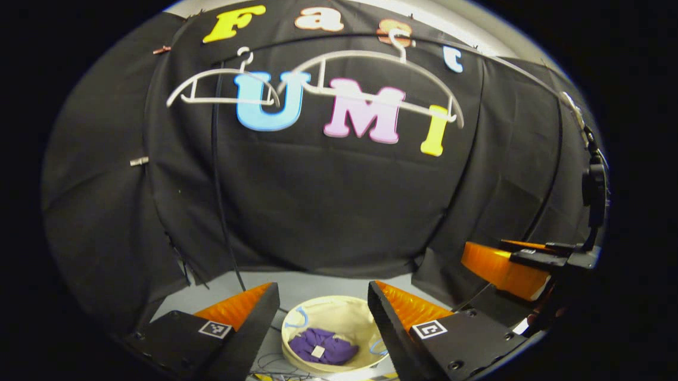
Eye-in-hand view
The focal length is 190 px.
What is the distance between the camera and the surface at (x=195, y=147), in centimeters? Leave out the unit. 64.8
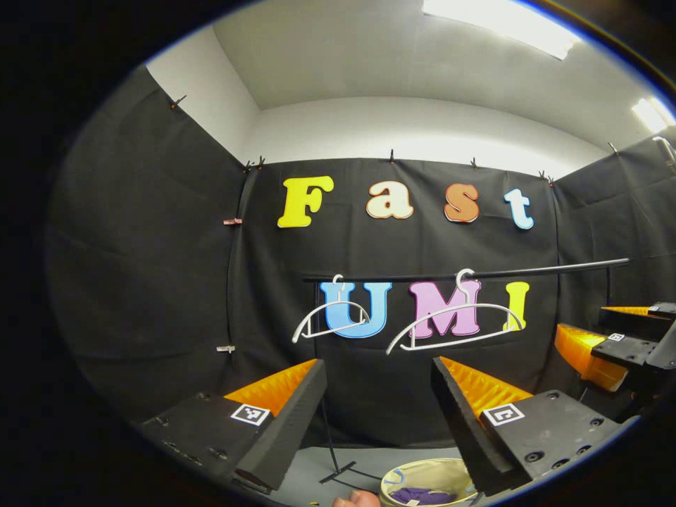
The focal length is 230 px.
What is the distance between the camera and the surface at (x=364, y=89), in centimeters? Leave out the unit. 149.0
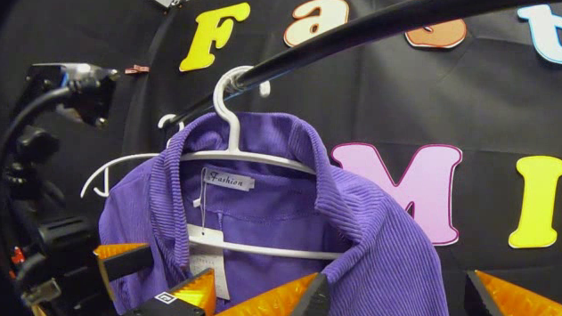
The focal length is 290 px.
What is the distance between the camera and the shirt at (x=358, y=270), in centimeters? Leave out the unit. 21.2
